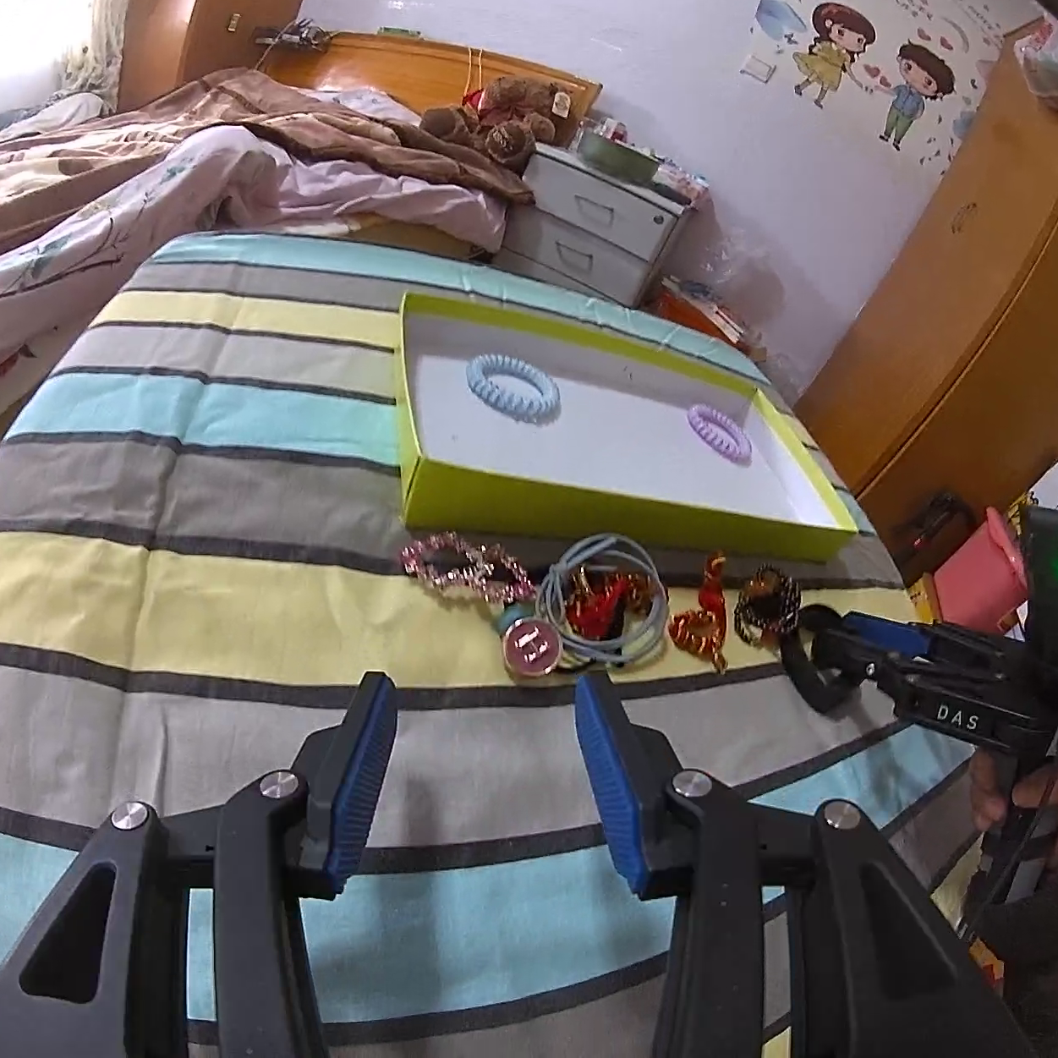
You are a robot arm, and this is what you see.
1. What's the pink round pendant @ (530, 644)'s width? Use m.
0.020 m
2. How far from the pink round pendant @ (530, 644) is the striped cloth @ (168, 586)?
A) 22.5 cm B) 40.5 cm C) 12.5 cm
C
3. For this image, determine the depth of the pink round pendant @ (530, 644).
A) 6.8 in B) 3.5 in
A
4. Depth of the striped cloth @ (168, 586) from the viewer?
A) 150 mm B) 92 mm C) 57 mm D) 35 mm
A
